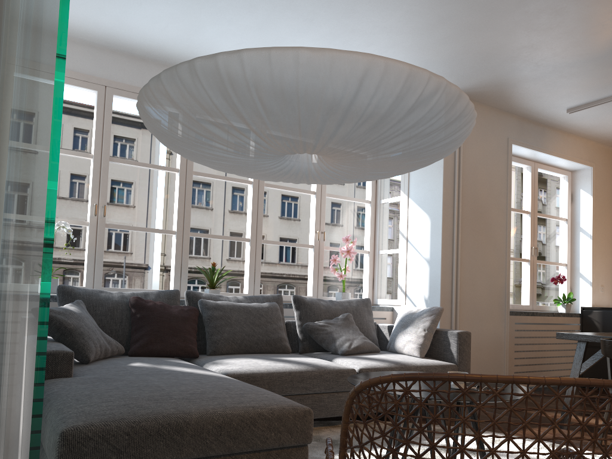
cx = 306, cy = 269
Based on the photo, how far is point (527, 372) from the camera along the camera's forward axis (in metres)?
5.40

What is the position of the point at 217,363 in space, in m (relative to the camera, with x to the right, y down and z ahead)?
(-0.55, 0.59, 3.30)

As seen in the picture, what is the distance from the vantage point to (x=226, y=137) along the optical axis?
2060 mm

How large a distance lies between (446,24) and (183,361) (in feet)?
9.47

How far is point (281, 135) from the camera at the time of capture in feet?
6.52

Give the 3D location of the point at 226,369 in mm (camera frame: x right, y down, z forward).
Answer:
(-475, 595, 3149)

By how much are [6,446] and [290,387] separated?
2.54 m

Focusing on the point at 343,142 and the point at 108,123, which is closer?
the point at 343,142

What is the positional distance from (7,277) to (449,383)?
91cm

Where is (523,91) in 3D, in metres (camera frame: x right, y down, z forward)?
(1.95, -1.60, 4.75)

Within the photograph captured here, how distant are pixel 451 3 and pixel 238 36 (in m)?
1.54

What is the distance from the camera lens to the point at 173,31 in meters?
3.91

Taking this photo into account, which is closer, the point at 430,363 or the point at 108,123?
the point at 430,363

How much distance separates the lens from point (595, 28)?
3650 millimetres

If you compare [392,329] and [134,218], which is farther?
[134,218]

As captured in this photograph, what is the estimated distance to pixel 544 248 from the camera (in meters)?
49.2

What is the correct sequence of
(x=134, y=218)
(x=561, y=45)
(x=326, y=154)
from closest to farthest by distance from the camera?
(x=326, y=154) → (x=561, y=45) → (x=134, y=218)

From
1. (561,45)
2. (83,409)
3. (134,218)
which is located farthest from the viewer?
(134,218)

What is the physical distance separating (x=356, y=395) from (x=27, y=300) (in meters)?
0.66

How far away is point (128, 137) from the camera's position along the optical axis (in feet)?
184

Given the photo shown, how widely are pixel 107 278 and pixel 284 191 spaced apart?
67.5 feet

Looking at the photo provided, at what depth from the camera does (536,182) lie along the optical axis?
590 cm

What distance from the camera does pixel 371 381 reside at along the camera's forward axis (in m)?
1.04
